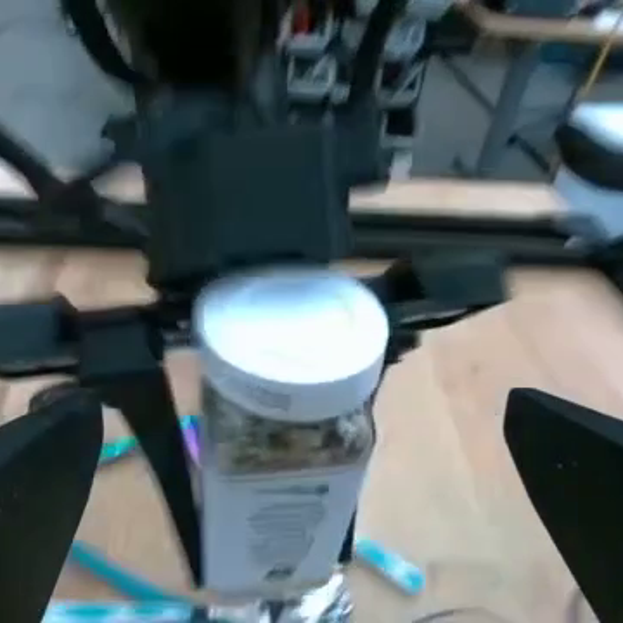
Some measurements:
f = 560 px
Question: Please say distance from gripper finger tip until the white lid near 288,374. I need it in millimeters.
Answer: The straight-line distance between the gripper tips and the white lid near 288,374 is 13 millimeters.

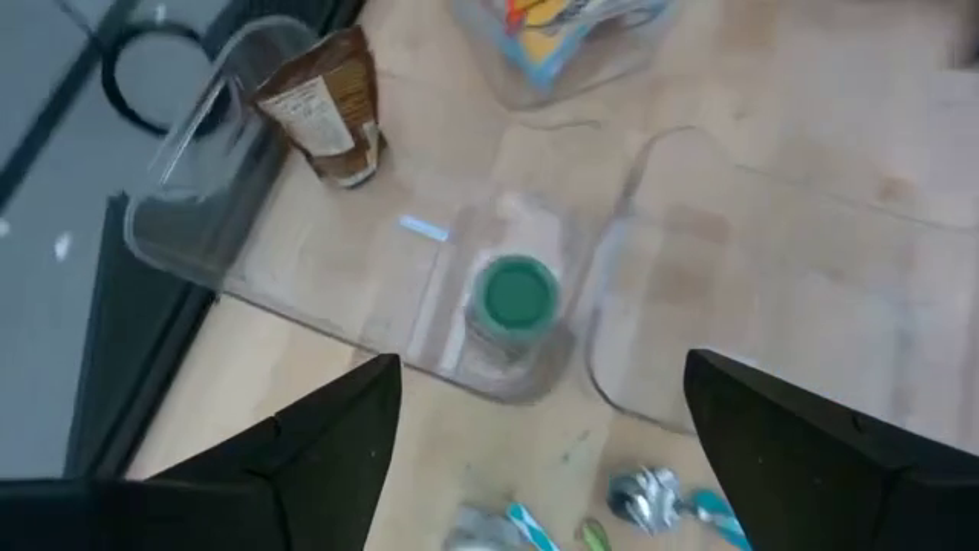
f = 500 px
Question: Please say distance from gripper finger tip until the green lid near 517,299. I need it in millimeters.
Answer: The straight-line distance between the gripper tips and the green lid near 517,299 is 137 millimeters.

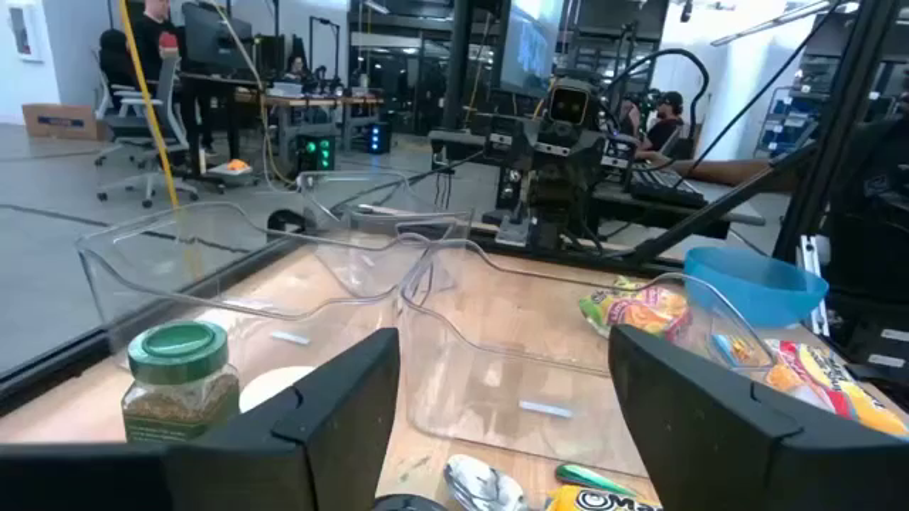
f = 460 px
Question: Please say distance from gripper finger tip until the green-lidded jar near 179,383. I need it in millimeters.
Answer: The straight-line distance between the gripper tips and the green-lidded jar near 179,383 is 195 millimeters.

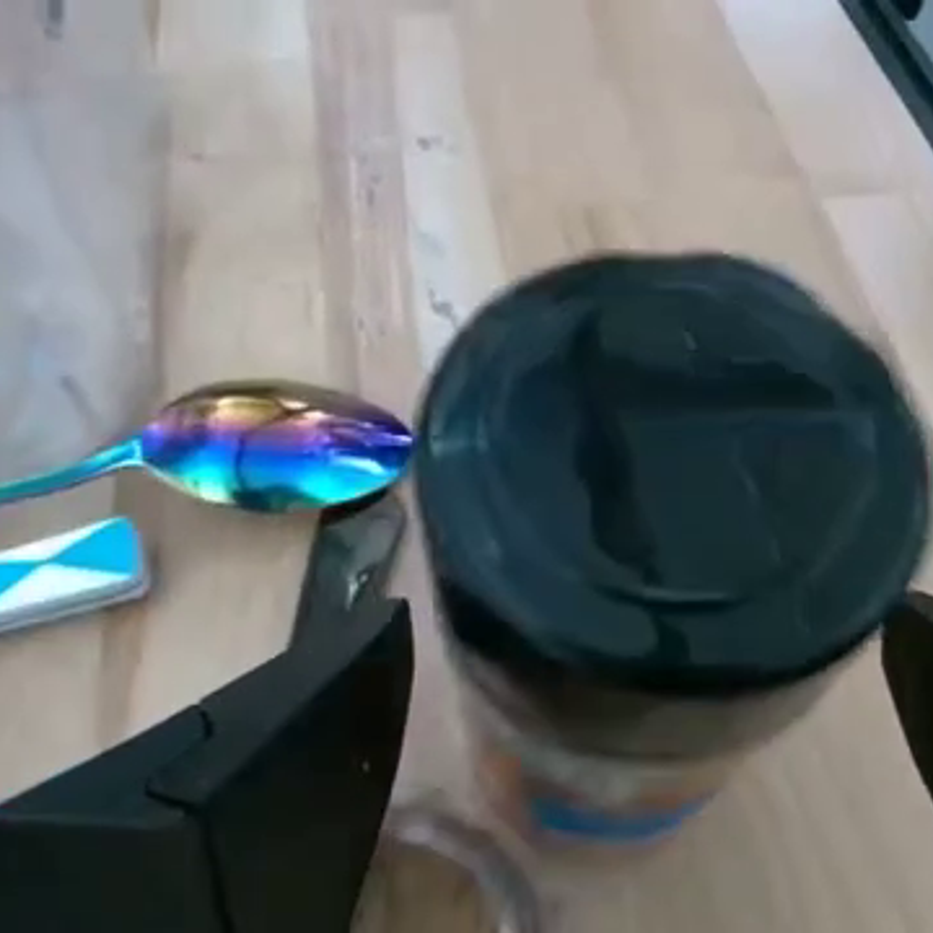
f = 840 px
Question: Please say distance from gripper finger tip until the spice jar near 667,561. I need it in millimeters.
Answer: The straight-line distance between the gripper tips and the spice jar near 667,561 is 42 millimeters.

